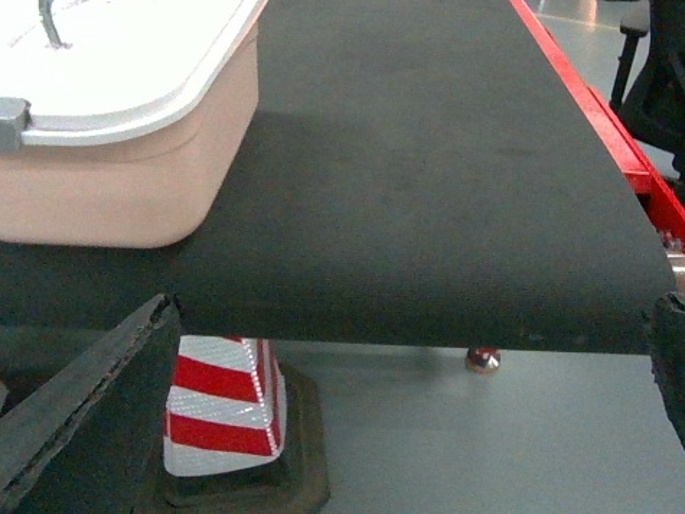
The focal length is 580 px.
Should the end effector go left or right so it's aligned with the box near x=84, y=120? Left
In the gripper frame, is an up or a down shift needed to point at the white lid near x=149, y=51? Down
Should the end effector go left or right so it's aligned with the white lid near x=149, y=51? Left
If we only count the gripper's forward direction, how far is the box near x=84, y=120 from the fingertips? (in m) 0.238 m
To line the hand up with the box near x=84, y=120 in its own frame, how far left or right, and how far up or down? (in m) Left 0.177 m / down 0.072 m
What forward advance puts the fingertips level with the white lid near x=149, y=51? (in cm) 33.0 cm
